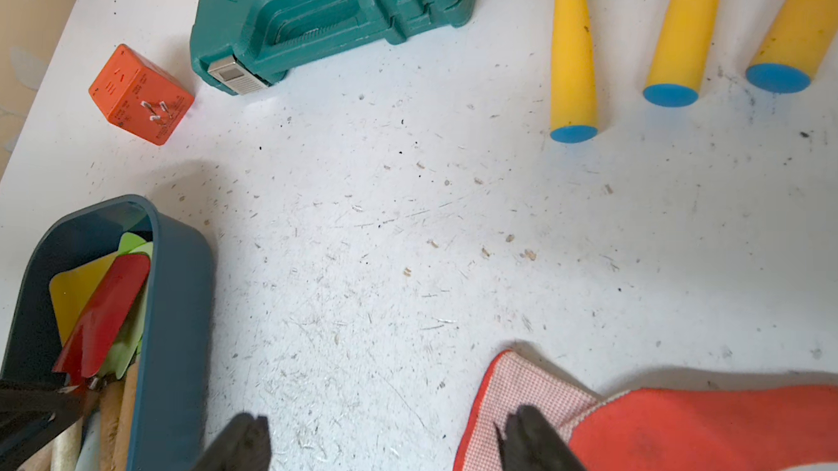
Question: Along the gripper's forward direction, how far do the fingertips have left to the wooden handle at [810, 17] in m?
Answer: 0.152

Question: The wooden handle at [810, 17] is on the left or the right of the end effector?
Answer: right

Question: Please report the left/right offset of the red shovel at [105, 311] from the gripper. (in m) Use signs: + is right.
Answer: -0.213

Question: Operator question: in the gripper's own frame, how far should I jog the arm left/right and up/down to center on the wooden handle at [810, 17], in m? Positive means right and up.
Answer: [0.204, 0.071]

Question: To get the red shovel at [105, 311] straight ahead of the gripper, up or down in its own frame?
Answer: down

